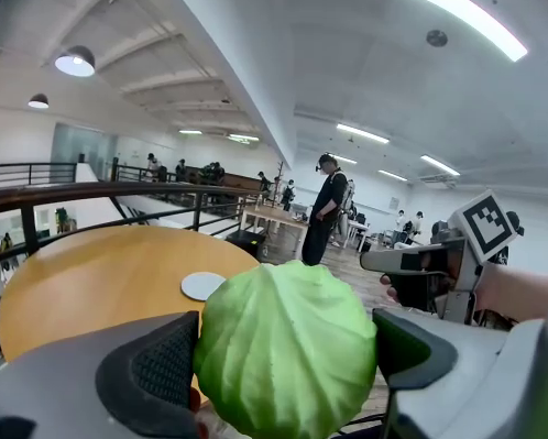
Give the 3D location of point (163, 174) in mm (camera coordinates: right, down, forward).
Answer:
(-3472, -1443, 4715)

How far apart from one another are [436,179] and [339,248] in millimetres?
4332

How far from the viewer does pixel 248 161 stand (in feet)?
21.98

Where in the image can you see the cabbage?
(285,352)

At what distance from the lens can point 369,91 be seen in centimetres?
269.4

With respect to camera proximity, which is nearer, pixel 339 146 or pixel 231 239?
pixel 231 239

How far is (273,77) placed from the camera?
222.1cm

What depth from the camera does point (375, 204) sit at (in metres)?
6.39

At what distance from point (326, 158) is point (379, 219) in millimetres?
5692

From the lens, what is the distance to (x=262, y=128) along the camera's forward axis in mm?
2872

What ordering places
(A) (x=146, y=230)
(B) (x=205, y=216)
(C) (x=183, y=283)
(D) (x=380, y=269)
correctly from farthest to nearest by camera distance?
(B) (x=205, y=216) > (A) (x=146, y=230) > (C) (x=183, y=283) > (D) (x=380, y=269)

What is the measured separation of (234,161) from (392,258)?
7262 millimetres

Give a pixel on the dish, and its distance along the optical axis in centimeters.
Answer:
[204, 285], 50.7 centimeters

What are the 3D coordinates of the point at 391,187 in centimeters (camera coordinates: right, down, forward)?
(507.7, -147.3, 624.0)

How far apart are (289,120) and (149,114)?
220.57 inches

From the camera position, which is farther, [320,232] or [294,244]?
[294,244]

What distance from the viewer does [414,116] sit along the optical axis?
2696mm

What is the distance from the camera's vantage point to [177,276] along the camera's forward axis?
0.52 meters

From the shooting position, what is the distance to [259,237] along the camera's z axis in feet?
6.81
